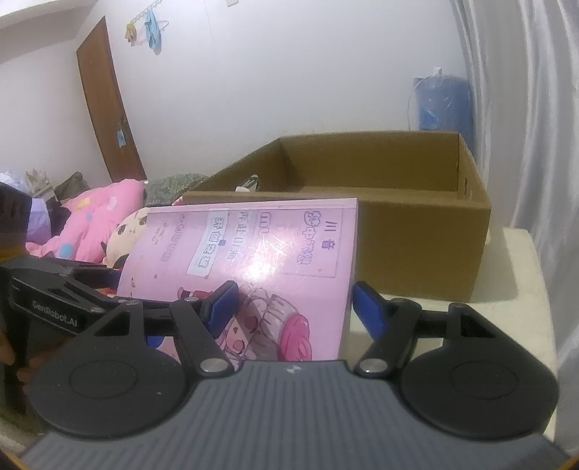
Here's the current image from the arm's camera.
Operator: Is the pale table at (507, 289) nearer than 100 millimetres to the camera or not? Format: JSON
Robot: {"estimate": false}
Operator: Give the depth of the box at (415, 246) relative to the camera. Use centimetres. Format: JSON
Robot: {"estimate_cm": 24.2}
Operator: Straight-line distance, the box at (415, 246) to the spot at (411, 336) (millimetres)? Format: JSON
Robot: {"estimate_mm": 193}
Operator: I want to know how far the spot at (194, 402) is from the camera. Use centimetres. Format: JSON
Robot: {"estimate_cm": 4.4}
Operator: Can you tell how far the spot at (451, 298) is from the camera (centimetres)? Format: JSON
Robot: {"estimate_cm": 25.5}
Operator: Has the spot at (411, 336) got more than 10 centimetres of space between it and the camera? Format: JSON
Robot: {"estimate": false}
